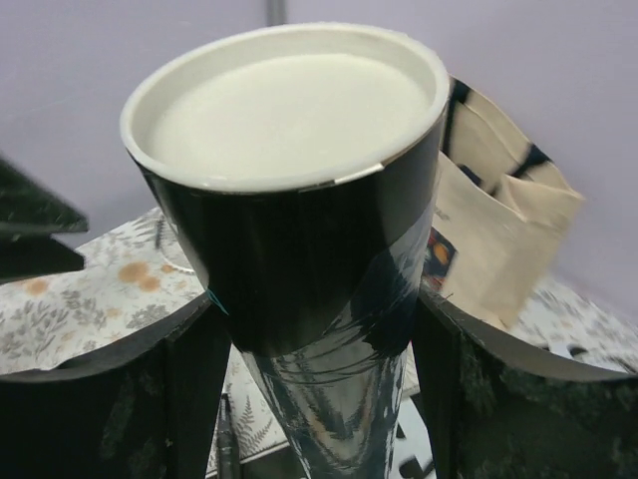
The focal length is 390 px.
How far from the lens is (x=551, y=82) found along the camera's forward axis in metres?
0.49

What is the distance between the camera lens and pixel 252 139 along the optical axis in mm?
79

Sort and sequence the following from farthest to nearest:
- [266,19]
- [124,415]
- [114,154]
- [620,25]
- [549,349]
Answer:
[266,19]
[114,154]
[549,349]
[620,25]
[124,415]

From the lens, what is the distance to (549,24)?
463 mm

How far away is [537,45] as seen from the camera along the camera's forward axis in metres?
0.48

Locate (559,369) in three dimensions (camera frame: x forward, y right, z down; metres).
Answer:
(0.067, 0.041, 0.022)

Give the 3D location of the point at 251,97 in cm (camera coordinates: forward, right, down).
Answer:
(8.9, -1.6, -3.4)

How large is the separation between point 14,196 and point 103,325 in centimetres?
37.3

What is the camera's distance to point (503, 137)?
489 millimetres

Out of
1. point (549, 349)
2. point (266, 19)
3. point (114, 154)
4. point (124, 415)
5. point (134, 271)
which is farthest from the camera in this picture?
point (266, 19)

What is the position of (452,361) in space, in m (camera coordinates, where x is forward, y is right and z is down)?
(0.094, 0.031, 0.028)

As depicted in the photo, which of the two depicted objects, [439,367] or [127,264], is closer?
[439,367]

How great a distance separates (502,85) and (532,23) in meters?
0.08

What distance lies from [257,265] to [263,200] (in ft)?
0.06

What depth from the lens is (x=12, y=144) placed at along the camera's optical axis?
56.4cm

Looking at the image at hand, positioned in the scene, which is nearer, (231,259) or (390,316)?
(231,259)

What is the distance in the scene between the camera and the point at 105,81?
1.999 ft

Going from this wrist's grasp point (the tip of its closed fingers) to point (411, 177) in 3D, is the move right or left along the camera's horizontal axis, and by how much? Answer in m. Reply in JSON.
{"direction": "right", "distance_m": 0.018}

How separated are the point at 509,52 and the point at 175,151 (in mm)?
563

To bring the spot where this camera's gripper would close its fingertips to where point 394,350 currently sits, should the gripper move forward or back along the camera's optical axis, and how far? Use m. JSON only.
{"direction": "back", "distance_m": 0.037}

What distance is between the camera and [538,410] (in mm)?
56

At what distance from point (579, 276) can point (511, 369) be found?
2.160ft

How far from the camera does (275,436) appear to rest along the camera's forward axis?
457 mm

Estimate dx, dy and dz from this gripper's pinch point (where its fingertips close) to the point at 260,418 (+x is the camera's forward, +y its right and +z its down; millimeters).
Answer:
(323, -74, 193)

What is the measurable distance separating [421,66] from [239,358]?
50.1 centimetres

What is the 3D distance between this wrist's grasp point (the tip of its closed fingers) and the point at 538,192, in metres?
0.34

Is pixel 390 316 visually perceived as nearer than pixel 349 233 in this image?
No
